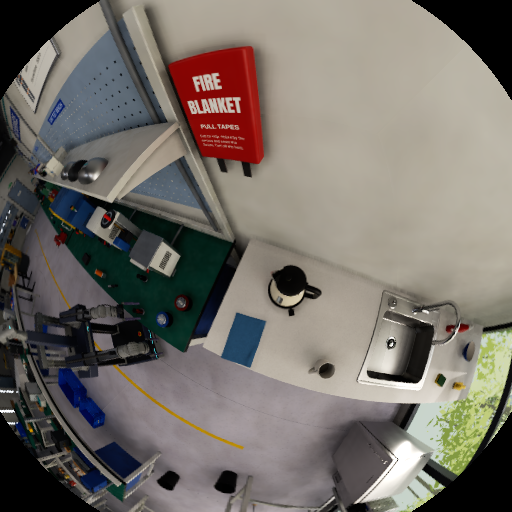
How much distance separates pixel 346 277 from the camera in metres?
0.84

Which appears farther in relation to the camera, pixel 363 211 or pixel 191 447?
pixel 191 447

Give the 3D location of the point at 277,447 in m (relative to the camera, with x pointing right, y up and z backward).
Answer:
(0.226, -2.011, -1.113)

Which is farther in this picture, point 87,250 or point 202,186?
point 87,250

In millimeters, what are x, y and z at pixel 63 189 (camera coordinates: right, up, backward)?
(-1846, 638, -925)

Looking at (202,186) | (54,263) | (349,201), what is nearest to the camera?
(349,201)

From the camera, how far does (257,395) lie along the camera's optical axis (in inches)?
54.60

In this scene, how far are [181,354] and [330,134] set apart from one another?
6.726ft

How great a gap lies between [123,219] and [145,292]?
1.542ft

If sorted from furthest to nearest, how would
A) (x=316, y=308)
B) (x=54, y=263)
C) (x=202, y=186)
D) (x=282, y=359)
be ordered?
(x=54, y=263)
(x=316, y=308)
(x=282, y=359)
(x=202, y=186)

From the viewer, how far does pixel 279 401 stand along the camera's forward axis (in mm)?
1343

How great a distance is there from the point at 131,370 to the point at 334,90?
2712mm

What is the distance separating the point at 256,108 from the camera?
0.903 ft

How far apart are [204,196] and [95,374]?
1511 millimetres

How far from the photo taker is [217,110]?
0.29 metres

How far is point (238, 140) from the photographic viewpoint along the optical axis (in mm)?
355

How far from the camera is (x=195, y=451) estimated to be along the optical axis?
1.11 metres

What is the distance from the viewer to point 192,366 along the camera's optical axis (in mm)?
1536

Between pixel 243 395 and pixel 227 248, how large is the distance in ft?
4.78

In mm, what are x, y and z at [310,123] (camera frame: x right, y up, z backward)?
(111, 271, -288)

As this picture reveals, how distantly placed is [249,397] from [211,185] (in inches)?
71.42

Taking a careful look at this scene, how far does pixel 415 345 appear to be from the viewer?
75.6 cm

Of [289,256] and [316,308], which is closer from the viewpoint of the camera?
[316,308]
